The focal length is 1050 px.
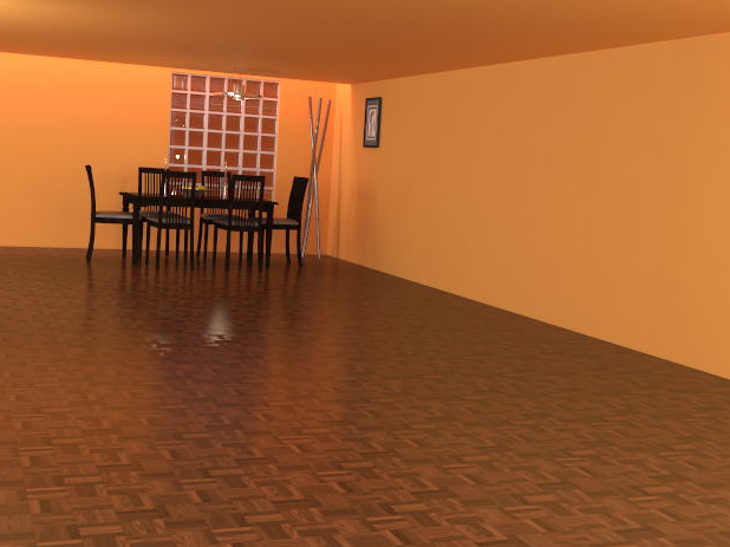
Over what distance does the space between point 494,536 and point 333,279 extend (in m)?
5.90

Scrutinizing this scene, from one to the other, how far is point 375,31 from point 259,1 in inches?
40.7

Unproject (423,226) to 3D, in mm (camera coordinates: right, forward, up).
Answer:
(481, 8595, 388)

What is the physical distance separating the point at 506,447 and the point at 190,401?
4.06ft

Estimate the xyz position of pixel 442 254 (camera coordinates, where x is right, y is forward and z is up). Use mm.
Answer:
(610, 8249, 149)

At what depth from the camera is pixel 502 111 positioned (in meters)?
7.38

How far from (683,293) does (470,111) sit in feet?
9.29

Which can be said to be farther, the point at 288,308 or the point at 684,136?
the point at 288,308

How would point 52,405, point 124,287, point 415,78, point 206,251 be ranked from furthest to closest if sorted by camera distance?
1. point 206,251
2. point 415,78
3. point 124,287
4. point 52,405

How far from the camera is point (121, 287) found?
23.8 feet

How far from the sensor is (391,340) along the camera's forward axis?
5713mm

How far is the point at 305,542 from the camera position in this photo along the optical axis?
103 inches

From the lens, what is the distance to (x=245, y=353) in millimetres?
5081

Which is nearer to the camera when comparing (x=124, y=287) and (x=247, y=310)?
(x=247, y=310)

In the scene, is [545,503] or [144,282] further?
[144,282]

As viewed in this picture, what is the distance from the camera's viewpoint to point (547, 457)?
11.6 ft

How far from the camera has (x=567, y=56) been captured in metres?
6.60

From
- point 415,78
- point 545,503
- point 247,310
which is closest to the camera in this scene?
point 545,503

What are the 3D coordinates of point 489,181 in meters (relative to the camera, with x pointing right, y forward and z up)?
(0.90, 7.54, 0.66)

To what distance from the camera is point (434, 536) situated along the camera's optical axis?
270cm

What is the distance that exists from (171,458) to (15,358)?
1.69m

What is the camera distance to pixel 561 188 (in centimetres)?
663

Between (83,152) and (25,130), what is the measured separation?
0.54 meters
